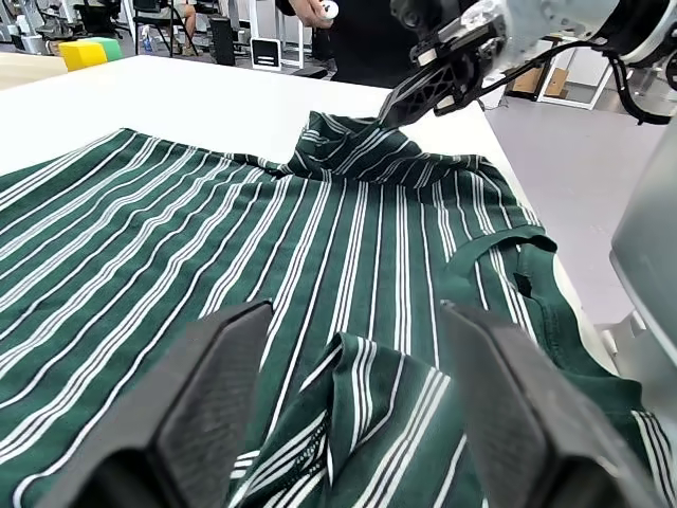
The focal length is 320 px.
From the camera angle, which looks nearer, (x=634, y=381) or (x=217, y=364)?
(x=217, y=364)

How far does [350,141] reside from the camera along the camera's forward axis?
32.3cm

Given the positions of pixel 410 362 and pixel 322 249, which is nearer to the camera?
pixel 410 362

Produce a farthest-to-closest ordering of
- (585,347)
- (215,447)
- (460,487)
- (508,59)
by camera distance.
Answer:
(508,59) → (585,347) → (460,487) → (215,447)

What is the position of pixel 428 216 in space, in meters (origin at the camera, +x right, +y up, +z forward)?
(0.079, 0.054, 0.299)

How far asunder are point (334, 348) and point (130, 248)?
0.174 m

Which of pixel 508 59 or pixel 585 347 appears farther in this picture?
pixel 508 59

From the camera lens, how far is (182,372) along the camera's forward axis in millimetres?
62

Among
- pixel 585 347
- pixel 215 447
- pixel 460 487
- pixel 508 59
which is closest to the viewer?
pixel 215 447

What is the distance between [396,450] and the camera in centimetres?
13.8

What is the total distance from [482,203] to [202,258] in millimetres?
258

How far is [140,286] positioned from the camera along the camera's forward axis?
0.678ft

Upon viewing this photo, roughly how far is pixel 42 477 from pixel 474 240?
28.6cm

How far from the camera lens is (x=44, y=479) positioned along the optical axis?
0.406 feet

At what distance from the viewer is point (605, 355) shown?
187 millimetres

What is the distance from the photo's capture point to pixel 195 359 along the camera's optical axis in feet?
0.213

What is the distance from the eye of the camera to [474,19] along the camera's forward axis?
268 mm

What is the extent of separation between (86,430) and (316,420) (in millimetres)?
101

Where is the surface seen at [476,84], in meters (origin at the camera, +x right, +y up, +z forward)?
(0.120, 0.174, 0.294)

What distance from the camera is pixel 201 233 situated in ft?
0.837

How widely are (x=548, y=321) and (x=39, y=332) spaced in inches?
11.47

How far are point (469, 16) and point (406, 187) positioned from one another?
150 millimetres

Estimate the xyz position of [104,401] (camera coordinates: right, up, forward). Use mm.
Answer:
(-113, -60, 150)
